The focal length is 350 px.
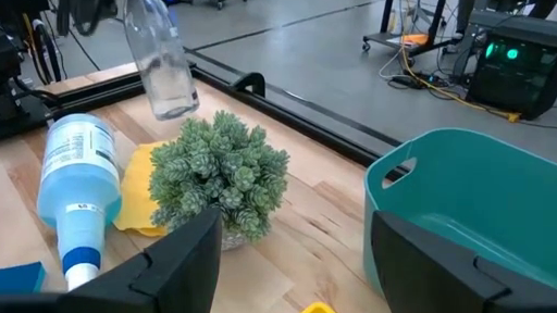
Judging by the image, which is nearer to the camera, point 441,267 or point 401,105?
point 441,267

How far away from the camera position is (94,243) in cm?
34.2

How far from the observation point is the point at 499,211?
400 millimetres

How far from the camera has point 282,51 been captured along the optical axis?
3474mm

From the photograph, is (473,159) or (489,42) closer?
(473,159)

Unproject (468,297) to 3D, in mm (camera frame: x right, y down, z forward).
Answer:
(34, 25, 63)

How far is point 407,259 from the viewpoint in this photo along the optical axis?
83mm

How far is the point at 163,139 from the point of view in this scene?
0.59 meters

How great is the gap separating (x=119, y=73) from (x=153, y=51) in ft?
1.09

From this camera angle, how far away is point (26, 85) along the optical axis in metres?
0.62

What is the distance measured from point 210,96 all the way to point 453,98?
2499 millimetres

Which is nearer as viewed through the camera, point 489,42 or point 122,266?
point 122,266

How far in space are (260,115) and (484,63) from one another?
2478mm

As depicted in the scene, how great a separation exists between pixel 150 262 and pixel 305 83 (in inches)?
114.14

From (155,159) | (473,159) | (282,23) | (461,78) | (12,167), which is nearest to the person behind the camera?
(155,159)

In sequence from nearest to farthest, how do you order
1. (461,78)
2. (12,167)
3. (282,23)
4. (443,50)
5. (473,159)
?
1. (473,159)
2. (12,167)
3. (461,78)
4. (443,50)
5. (282,23)

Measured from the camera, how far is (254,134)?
0.37 metres

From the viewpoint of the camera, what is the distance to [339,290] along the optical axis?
36.6 cm

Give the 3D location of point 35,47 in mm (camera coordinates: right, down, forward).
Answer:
(-952, -428, 1347)

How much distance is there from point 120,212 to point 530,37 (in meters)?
2.75

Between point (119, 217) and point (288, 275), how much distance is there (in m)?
0.22

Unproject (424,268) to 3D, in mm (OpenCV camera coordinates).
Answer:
(31, 24, 76)

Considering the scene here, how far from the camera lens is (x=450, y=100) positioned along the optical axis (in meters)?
2.71
